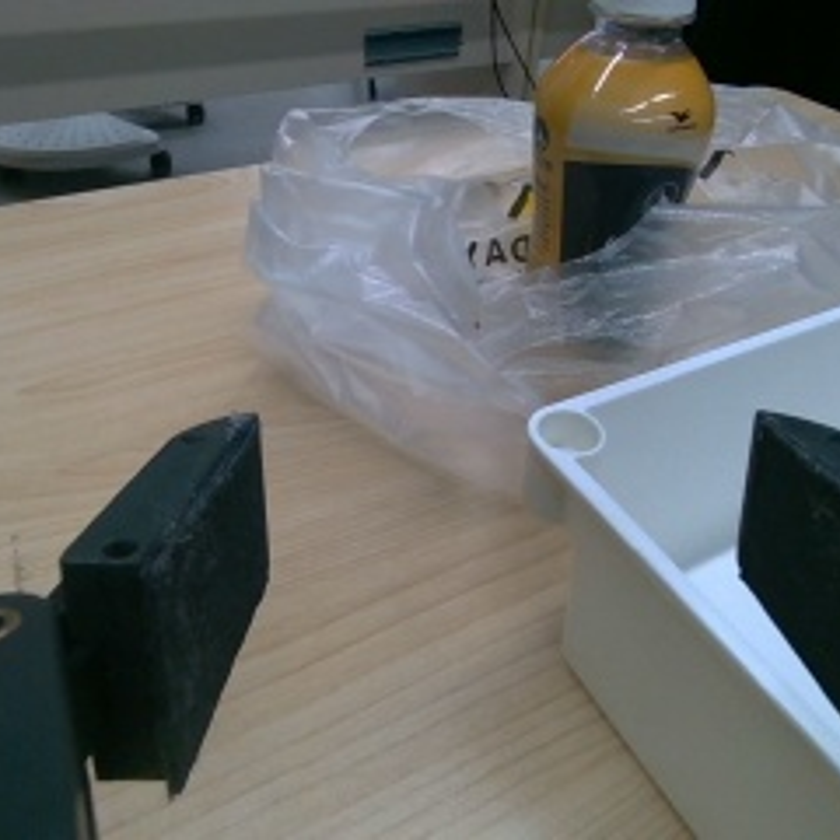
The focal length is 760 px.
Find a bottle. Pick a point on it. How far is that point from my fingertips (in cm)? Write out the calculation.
Where the fingertips would meet: at (492, 470), depth ≈ 11.4 cm
Bottle: at (624, 99), depth ≈ 22.6 cm
Forward = object depth − fingertip depth = 22.6 − 11.4 = 11.2 cm
Right of the fingertips ≈ 4.9 cm
Down from the fingertips ≈ -10.3 cm
Total distance = √(forward² + right² + down²) = √(11.2² + 4.9² + (-10.3)²) = 16.0 cm
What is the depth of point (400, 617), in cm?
24.0
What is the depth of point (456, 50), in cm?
153.5
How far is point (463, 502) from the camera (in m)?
0.28
